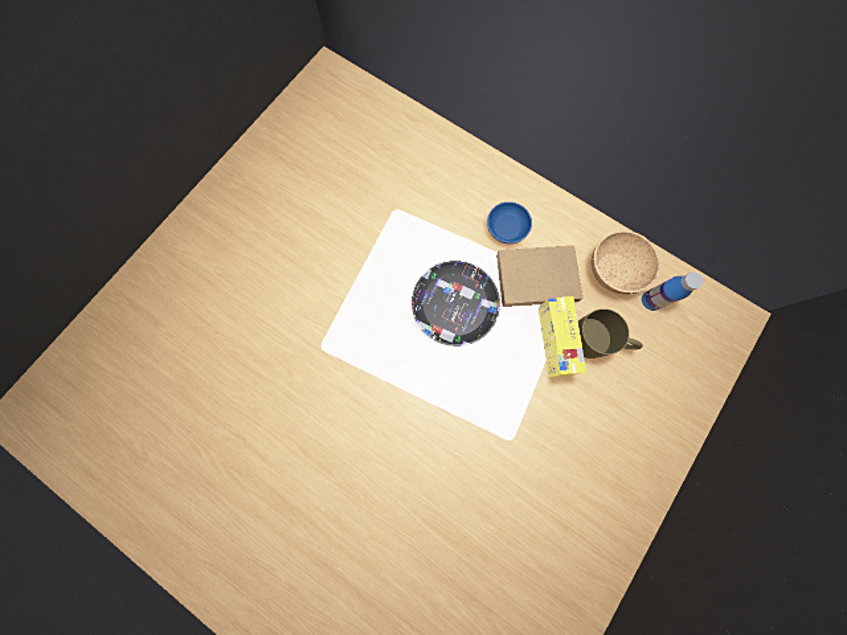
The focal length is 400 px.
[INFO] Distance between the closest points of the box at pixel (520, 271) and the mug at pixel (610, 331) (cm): 3
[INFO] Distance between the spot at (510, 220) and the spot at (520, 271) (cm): 13
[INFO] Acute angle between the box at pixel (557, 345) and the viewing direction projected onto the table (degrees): 4
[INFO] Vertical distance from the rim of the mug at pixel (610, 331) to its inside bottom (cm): 7
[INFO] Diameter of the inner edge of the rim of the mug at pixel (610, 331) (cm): 8
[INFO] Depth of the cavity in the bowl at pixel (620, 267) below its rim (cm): 5
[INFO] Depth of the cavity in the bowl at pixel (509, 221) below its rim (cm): 2
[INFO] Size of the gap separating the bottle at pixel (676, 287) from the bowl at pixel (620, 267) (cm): 1
